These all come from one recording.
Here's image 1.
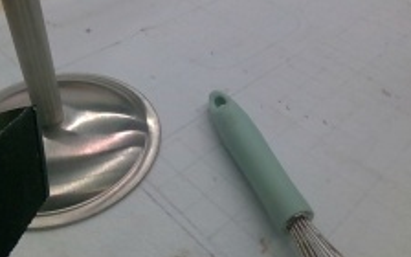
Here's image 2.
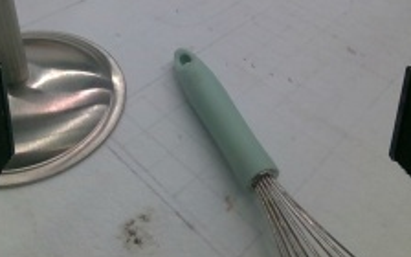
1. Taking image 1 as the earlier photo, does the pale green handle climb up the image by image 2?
Yes
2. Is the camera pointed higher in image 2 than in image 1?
No
